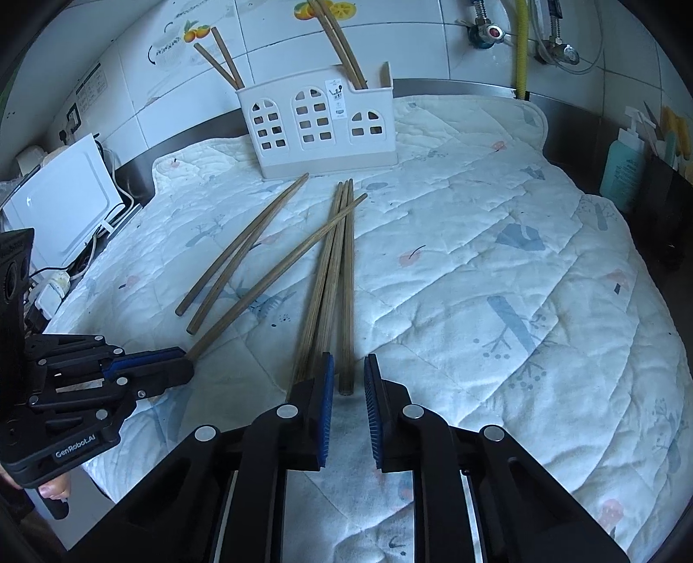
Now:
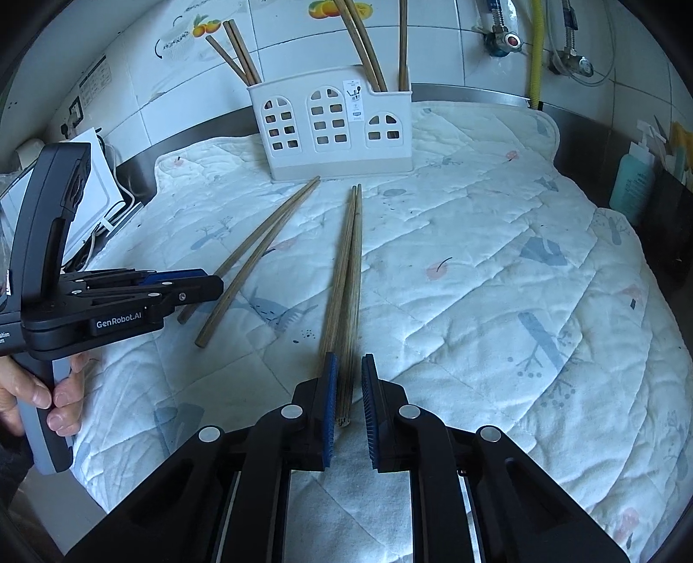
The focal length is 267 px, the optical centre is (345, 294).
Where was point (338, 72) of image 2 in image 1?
[320, 72]
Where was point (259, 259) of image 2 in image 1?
[246, 253]
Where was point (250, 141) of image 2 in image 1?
[242, 141]
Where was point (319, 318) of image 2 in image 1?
[297, 304]
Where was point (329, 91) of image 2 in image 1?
[313, 91]
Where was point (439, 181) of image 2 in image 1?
[422, 173]
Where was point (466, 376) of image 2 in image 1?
[431, 357]
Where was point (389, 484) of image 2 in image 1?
[351, 455]
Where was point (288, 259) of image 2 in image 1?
[272, 252]
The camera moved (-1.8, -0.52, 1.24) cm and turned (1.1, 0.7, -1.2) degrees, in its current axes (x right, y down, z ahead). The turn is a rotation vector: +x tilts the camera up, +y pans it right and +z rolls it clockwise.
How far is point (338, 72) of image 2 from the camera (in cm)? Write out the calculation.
Match in image 1: (320, 72)
Lens distortion: too large to triangulate
Depth: about 21.3 cm
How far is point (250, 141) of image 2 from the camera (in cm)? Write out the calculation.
Match in image 1: (242, 141)
Lens distortion: too large to triangulate
Depth: about 37.4 cm
